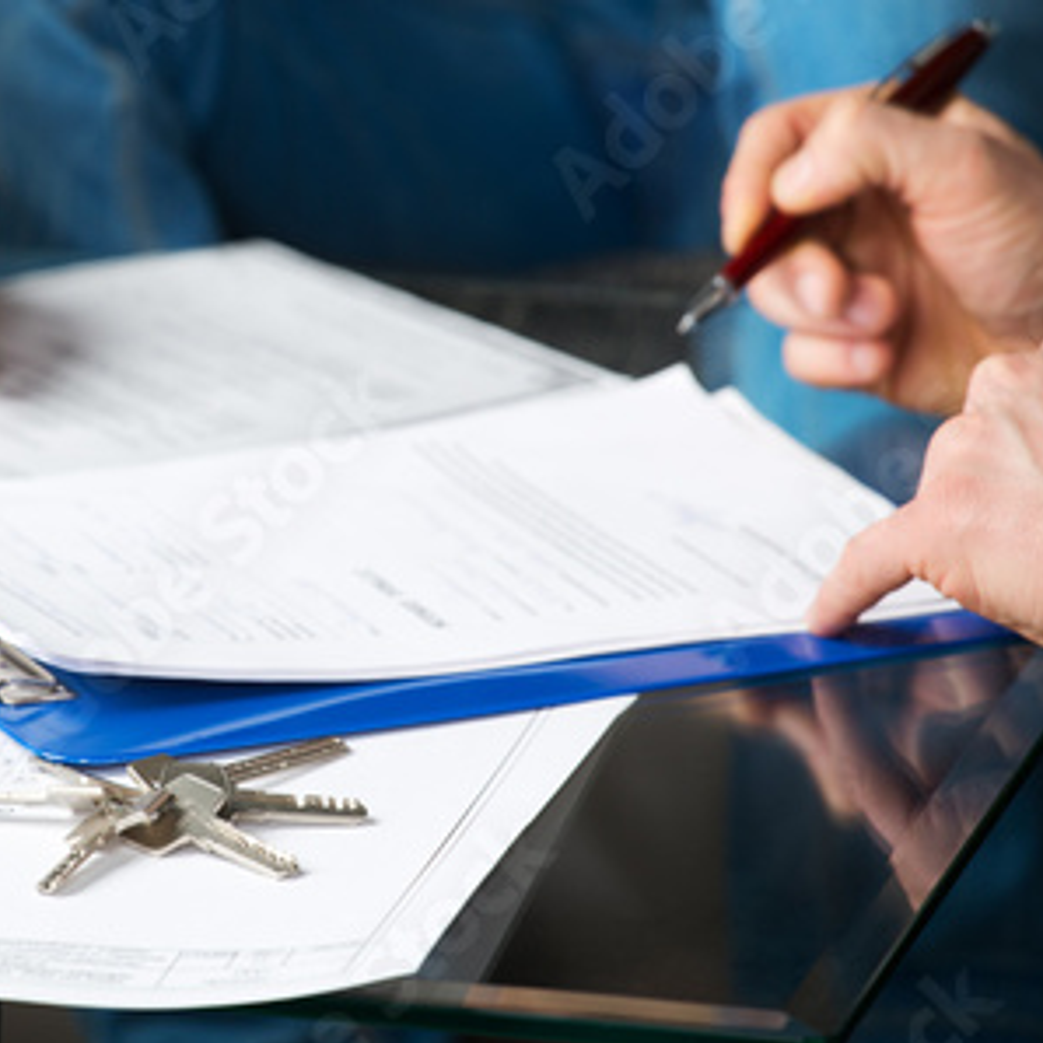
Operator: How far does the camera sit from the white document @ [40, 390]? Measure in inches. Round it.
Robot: 37 in
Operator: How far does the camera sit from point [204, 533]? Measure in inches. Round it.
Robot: 33 in
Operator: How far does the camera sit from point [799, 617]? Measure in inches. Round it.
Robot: 32 in
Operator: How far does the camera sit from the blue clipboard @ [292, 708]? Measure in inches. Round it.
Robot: 30 in
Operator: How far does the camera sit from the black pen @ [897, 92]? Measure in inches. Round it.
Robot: 37 in
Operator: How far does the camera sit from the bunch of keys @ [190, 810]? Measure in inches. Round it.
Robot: 28 in
